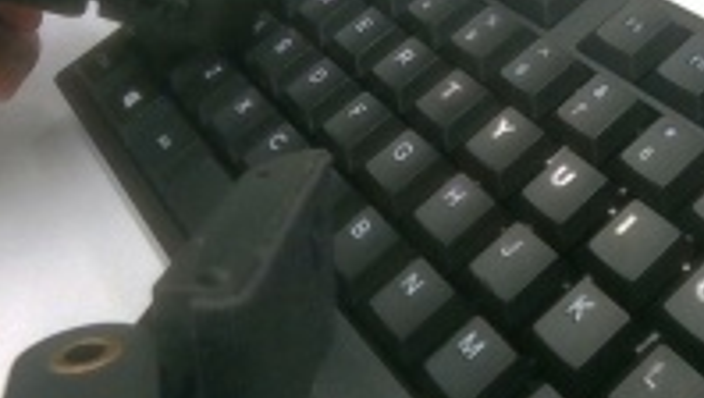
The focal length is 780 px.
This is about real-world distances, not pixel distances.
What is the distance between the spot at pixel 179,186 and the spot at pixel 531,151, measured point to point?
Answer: Around 3.5 inches
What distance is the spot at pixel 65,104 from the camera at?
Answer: Around 10.4 inches
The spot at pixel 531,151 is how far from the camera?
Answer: Around 6.4 inches
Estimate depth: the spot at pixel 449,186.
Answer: Around 6.5 inches
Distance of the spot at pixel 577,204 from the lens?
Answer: Around 5.9 inches
